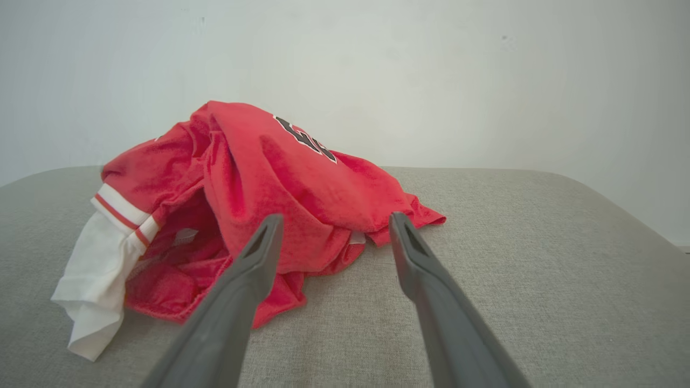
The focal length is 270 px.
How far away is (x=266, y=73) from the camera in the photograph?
543mm

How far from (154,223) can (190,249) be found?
0.07 m

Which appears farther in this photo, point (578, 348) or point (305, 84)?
point (305, 84)

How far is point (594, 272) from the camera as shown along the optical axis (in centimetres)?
23.7

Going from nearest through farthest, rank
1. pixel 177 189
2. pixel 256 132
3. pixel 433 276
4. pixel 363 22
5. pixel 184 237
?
pixel 433 276, pixel 256 132, pixel 177 189, pixel 184 237, pixel 363 22

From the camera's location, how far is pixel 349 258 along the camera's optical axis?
0.23 metres

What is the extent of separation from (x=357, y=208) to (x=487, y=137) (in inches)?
19.53

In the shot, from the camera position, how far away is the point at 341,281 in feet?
0.75

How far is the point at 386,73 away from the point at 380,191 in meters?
0.36

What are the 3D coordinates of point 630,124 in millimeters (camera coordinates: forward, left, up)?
(527, -599, 191)

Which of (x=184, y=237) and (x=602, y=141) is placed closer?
(x=184, y=237)

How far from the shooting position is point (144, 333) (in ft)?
0.64

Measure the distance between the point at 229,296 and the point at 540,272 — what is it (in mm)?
267

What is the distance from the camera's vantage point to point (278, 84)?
552 mm

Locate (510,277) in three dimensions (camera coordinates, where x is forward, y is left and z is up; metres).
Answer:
(0.232, -0.145, -0.056)

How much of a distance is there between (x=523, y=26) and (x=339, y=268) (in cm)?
56.7

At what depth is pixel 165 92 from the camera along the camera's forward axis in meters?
0.57

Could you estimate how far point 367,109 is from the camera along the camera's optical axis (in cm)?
56.4

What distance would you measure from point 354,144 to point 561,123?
0.44m

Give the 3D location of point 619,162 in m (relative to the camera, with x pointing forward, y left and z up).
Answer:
(0.568, -0.613, 0.117)

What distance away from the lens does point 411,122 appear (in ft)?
1.87

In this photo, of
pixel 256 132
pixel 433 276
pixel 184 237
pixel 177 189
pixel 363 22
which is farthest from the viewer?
pixel 363 22

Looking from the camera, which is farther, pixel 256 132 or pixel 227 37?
pixel 227 37
